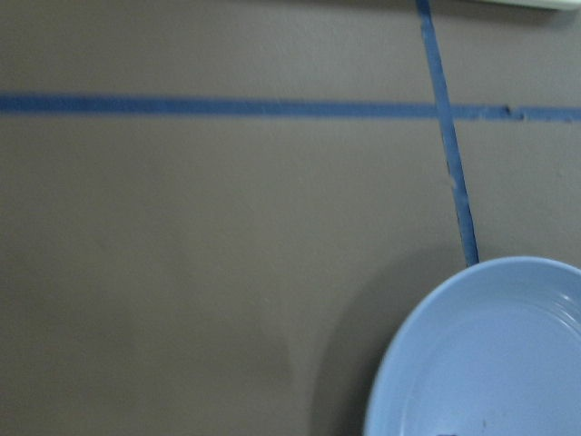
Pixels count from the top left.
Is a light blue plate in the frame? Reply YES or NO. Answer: YES
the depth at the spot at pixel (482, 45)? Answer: approx. 27.2 cm
